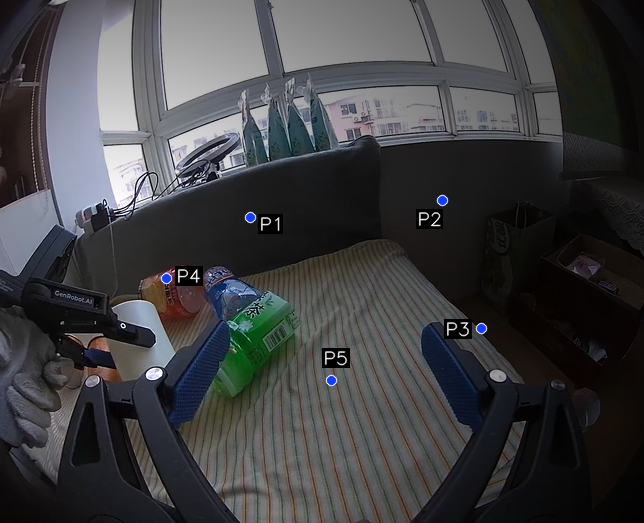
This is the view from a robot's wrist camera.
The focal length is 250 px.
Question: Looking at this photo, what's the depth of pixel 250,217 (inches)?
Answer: 18.1

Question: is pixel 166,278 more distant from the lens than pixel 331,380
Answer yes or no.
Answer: yes

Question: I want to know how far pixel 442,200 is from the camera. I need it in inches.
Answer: 19.1

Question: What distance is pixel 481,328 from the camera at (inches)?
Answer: 19.6

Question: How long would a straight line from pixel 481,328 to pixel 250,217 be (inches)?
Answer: 23.0

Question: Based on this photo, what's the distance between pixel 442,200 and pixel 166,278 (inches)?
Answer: 21.6

